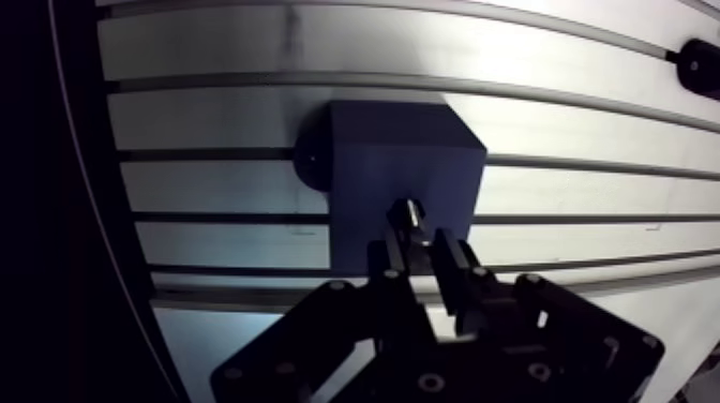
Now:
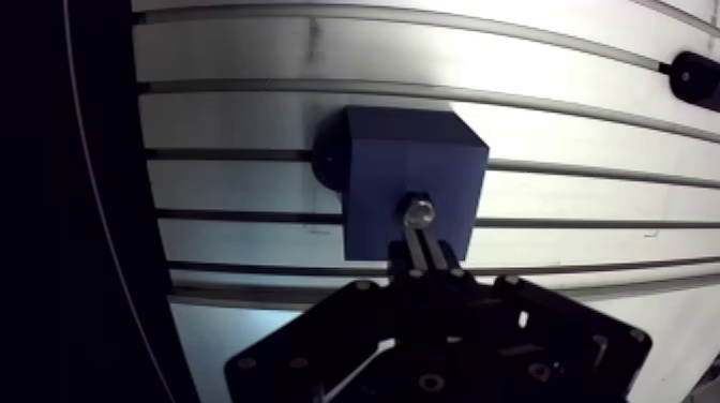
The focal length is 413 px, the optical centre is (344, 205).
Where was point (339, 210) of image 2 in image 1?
[325, 210]
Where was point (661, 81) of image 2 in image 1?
[668, 71]
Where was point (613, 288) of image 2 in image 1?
[612, 284]
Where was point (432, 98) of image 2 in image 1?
[423, 89]
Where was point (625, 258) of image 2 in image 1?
[626, 253]
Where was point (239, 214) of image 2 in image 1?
[219, 216]
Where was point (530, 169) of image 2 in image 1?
[529, 164]
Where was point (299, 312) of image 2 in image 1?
[281, 314]
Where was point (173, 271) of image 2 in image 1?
[154, 274]
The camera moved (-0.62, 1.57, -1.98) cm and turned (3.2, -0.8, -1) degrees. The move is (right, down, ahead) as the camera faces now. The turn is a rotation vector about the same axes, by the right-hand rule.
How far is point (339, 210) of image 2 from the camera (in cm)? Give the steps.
In image 1: (325, 210)
Lens distortion: small
With the camera's turn undone = (325, 210) rotated by (-3.2, 0.8, 1) degrees = (330, 233)
Parallax in y = 233 - 210 = 23 px
Pixels from centre = 233 - 205 = 28 px
Depth = (focal length * move down - pixels from centre * move ahead) / parallax = (413 * 1.57 - 28 * (-1.98)) / 23 = (648.41 - (-55.44)) / 23 = 703.85 / 23 = 30.6 cm
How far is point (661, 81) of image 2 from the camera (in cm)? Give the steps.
In image 1: (668, 71)
Lens distortion: too large to triangulate
Estimated depth: about 25.7 cm
